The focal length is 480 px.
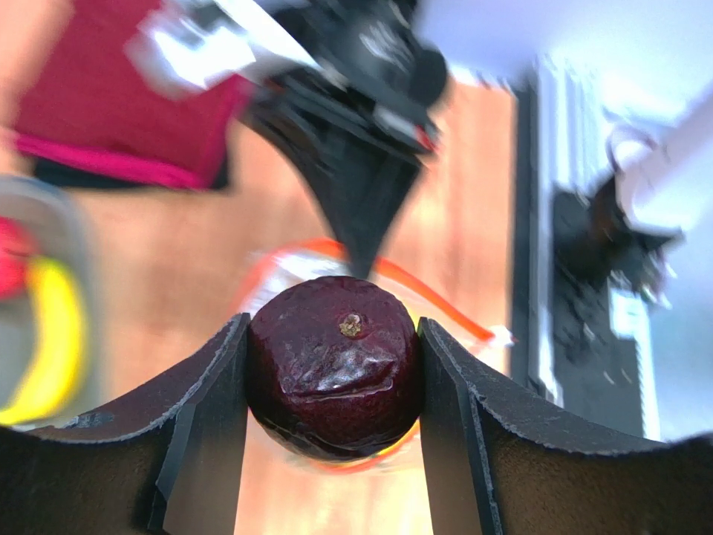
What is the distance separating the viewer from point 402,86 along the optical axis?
26.2 centimetres

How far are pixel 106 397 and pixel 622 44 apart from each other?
760 millimetres

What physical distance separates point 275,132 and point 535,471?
235 mm

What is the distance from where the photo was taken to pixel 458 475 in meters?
0.098

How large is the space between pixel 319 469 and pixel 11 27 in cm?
61.8

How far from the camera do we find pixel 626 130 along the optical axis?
66.6 centimetres

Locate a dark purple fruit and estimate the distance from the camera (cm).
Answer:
(336,385), 12.0 cm

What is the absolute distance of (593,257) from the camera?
1.737 ft

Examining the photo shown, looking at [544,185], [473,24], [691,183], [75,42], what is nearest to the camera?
[691,183]

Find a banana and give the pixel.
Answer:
(53, 346)

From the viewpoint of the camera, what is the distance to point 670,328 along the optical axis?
570 millimetres

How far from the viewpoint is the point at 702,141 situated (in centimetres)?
35.4

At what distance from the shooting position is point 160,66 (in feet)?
0.692

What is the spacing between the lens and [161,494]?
6.9cm

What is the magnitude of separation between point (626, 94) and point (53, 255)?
0.753 metres

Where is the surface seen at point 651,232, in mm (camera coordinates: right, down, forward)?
(269, -31, 447)

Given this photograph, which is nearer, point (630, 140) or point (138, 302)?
point (138, 302)

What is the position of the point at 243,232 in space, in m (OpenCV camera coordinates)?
(-0.123, -0.037, 0.521)

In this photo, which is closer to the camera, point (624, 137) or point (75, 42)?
point (75, 42)
